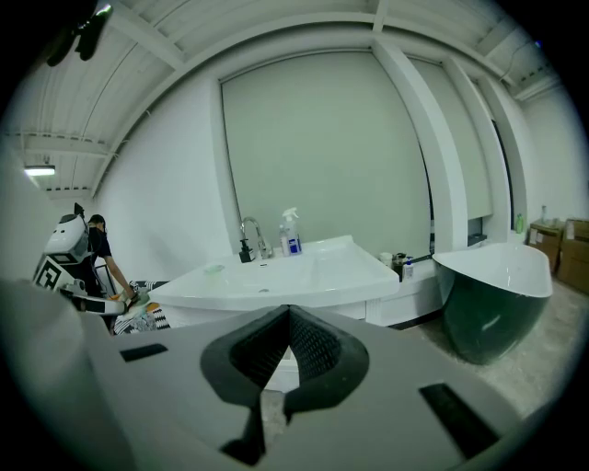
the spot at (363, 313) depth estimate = 35 centimeters
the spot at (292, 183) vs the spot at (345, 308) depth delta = 59 centimeters
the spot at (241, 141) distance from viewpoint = 94 centimeters
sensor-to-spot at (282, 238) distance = 74 centimeters
